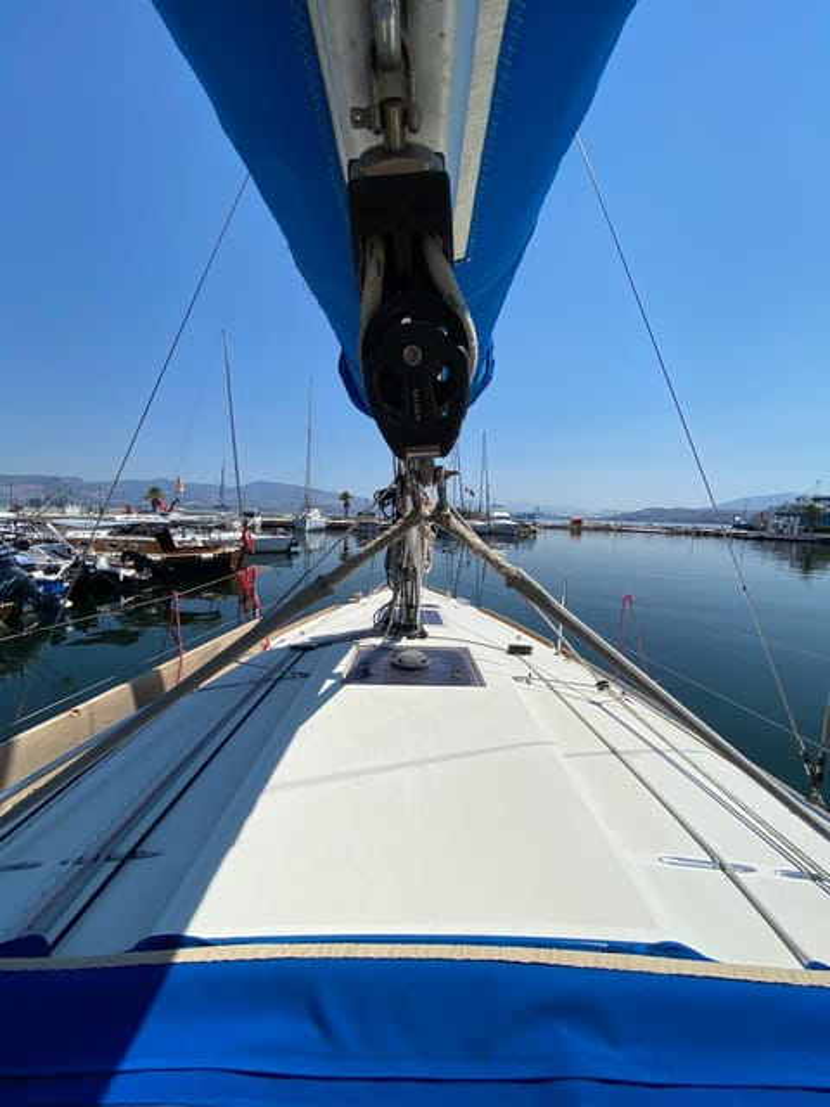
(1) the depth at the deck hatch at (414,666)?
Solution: Around 97.7 in
